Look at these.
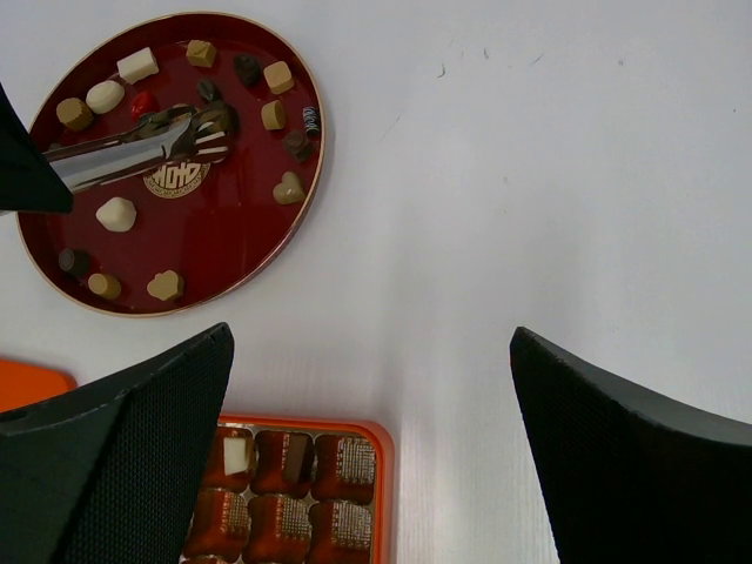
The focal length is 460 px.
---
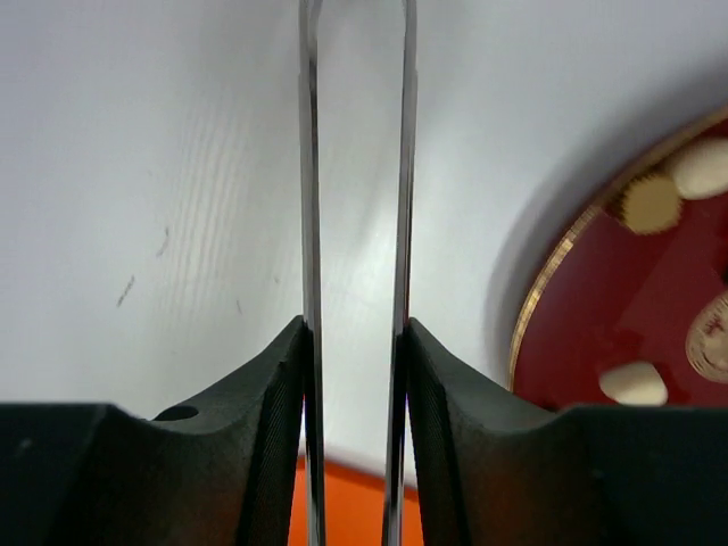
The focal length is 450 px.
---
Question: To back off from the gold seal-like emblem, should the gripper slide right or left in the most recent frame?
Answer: Left.

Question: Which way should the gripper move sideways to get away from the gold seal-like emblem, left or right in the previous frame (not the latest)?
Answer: Right.

